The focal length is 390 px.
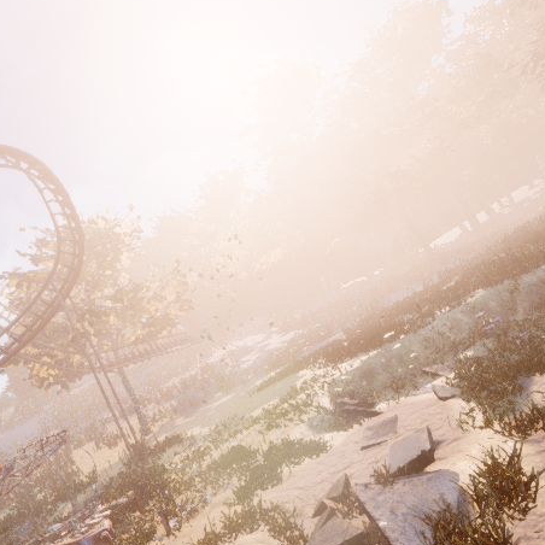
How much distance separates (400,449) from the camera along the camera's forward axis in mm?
9284

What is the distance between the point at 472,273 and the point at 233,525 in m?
21.5

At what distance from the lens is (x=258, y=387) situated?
26313 millimetres

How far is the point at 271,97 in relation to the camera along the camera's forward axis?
73.5 meters

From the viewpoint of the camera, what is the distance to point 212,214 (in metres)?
64.7

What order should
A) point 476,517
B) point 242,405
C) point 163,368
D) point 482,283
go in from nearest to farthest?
point 476,517
point 482,283
point 242,405
point 163,368

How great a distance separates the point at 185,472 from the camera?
15705 millimetres

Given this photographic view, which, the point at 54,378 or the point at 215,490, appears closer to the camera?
the point at 215,490

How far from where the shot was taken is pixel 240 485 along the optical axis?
35.8ft

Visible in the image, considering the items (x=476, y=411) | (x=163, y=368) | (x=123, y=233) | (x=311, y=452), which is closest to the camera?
(x=476, y=411)

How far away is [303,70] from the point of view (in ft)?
216

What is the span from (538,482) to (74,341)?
29154mm

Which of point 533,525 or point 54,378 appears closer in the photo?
point 533,525

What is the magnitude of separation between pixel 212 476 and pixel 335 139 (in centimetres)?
5777

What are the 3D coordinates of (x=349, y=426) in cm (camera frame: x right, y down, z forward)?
(241, 498, 1248)

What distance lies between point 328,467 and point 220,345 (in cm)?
5468

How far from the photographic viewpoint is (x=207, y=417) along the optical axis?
2626 cm

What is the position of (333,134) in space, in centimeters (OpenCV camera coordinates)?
(926, -2165, 6321)

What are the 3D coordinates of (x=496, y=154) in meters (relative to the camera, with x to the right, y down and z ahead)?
(42.95, -22.60, 80.52)

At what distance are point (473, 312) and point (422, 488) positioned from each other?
40.4ft

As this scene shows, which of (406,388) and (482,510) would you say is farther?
(406,388)

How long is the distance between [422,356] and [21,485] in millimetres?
34408

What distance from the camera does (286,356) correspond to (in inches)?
1521
